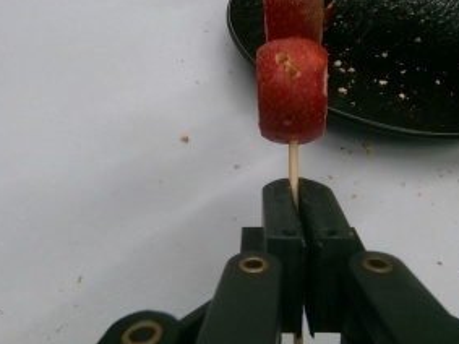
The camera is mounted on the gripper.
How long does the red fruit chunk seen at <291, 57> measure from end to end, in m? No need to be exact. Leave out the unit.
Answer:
0.03
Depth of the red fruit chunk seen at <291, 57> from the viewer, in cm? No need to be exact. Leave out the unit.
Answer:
9
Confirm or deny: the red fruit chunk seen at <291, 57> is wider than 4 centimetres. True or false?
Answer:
False
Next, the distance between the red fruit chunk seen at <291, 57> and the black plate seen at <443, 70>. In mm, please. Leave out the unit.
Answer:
178
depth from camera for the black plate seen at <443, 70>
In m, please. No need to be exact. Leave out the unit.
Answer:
0.22
